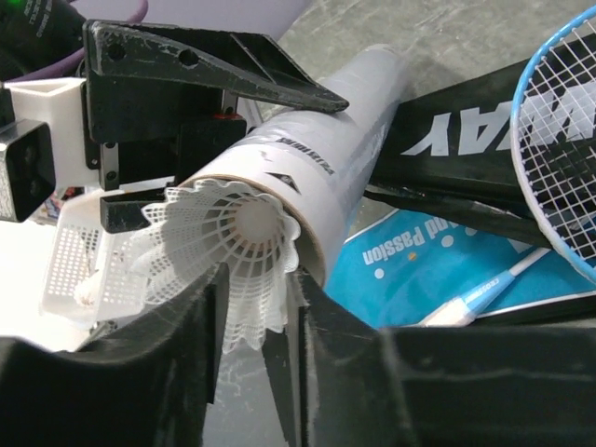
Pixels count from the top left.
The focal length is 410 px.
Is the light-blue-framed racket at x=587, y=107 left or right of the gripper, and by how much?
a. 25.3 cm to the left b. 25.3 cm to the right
b

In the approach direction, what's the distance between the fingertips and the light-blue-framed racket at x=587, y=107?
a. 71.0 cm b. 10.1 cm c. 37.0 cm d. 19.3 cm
d

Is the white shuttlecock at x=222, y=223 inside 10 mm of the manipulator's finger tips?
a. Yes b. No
b

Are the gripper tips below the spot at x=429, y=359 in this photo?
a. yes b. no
b

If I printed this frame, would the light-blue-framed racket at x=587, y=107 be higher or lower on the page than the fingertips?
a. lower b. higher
b

